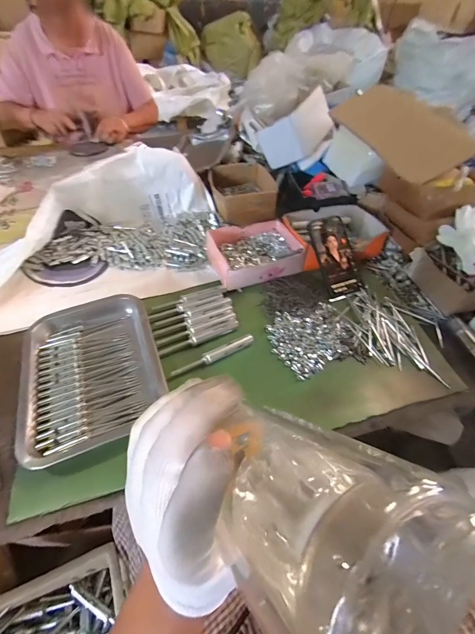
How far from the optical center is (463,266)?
0.536m

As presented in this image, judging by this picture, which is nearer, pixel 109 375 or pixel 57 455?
pixel 57 455

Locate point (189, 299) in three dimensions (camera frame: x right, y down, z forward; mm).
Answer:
(-91, -33, 547)

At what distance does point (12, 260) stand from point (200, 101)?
2347mm

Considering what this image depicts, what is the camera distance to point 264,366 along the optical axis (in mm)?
475

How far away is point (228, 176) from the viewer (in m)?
0.768

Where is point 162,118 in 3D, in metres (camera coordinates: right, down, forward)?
(-0.610, -1.608, 2.365)

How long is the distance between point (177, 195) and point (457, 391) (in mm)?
714

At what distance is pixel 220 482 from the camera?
0.104 metres

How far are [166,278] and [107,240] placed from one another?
0.665 feet

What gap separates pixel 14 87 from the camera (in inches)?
41.82

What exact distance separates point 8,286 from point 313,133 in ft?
2.504

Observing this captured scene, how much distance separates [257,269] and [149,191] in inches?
14.46

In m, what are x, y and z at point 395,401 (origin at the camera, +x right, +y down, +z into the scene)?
(0.240, 0.128, 0.442)

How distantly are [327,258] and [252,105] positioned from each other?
0.562 m

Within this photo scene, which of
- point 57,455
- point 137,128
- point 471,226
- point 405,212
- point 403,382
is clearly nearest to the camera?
point 57,455

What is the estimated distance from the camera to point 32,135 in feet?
6.738

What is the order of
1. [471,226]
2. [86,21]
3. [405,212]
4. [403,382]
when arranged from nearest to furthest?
[403,382] < [471,226] < [405,212] < [86,21]

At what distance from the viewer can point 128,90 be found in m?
1.148

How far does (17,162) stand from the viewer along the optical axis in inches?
37.26

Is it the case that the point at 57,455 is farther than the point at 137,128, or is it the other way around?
the point at 137,128

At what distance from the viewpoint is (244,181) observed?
2.553 ft

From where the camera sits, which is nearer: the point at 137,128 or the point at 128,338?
the point at 128,338
